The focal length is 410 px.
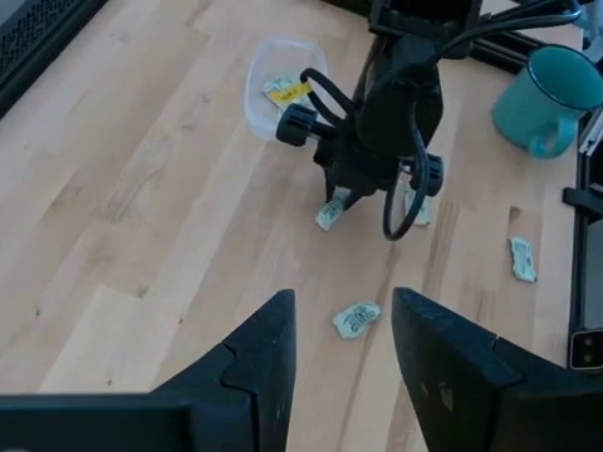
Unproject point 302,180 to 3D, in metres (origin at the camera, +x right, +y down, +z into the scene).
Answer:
(0.001, -0.056, 0.503)

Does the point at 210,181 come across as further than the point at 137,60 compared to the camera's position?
No

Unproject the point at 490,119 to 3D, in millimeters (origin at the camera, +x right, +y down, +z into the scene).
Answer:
(279, -157, 597)

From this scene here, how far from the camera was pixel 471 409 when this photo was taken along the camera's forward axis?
0.213 feet

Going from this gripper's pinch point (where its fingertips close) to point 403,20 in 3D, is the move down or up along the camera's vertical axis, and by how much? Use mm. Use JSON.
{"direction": "up", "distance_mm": 178}

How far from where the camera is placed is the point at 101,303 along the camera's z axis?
406 millimetres

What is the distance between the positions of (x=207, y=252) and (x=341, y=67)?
0.340m

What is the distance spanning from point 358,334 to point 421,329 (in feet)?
1.180

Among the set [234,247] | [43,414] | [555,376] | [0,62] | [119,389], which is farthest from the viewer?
[0,62]

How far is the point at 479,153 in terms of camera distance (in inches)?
22.28

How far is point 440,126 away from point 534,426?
57.7cm

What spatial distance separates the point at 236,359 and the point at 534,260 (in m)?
0.534

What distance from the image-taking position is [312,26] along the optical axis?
619 millimetres

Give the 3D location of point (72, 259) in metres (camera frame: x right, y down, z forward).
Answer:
(-0.238, 0.034, 0.420)

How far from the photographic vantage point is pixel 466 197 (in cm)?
53.1

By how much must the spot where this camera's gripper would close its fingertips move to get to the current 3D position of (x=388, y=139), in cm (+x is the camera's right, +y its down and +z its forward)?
(5.8, -8.8, 21.0)

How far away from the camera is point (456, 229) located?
50.8cm

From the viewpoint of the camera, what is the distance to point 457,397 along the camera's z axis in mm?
70

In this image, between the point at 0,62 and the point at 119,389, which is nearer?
the point at 119,389

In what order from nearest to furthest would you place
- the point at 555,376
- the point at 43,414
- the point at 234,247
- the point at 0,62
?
the point at 43,414
the point at 555,376
the point at 234,247
the point at 0,62

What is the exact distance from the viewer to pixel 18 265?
40.8 cm

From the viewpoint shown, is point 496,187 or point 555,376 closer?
point 555,376

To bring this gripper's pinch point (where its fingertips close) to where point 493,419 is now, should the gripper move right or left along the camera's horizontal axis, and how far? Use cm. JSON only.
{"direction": "right", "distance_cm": 1.8}

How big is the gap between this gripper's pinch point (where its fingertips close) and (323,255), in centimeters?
35.6

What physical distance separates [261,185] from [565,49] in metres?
0.443

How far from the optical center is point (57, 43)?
520 millimetres

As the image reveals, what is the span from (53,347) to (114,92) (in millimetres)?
313
